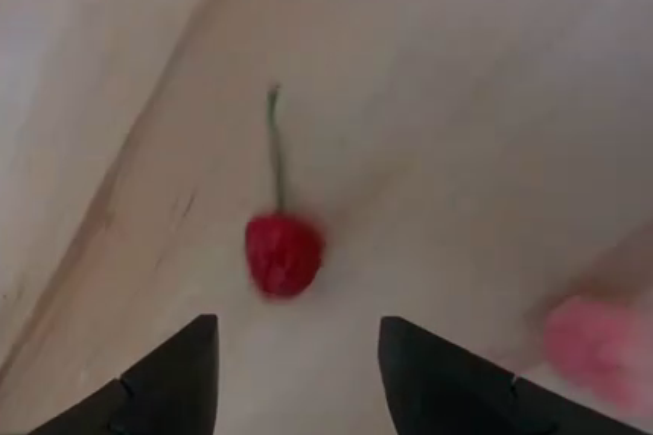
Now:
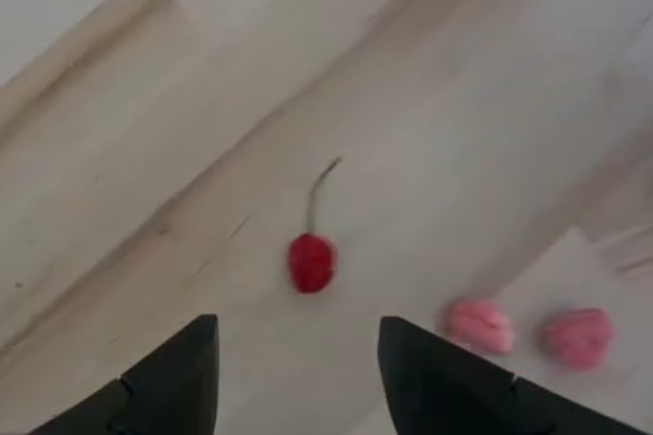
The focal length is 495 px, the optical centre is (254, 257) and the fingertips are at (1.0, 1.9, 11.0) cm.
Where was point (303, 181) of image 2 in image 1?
[252, 136]
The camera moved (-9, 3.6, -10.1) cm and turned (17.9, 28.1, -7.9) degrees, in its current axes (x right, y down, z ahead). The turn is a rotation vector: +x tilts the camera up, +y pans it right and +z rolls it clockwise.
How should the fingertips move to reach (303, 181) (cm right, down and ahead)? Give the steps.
Match in image 1: (252, 136)
Lens distortion: small
Corrected for the turn = (252, 136) rotated by (-17.9, -28.1, 7.9) degrees = (-2, 273)
Shift in x = -2 - 303 = -305 px
Pixels from centre = -2 - 254 = -256 px
Depth = (focal length × move right - pixels from centre × move ahead) / shift = (495 × (-9) - (-256) × (-10.1)) / (-305) = (-4455 - 2585.6) / (-305) = -7040.6 / (-305) = 23.1 cm
Right of the camera = (x - centre x) × depth / focal length = (303 - 254) × 23.1 / 495 = 2.3 cm
Down from the camera = (y - centre y) × depth / focal length = (181 - 257) × 23.1 / 495 = -3.5 cm
From the fingertips = (right, down, depth) - fingertips = (2.3, -3.5, 23.1) - (1.0, 1.9, 11.0) = (1.3, -5.4, 12.1) cm
Between the fingers? no
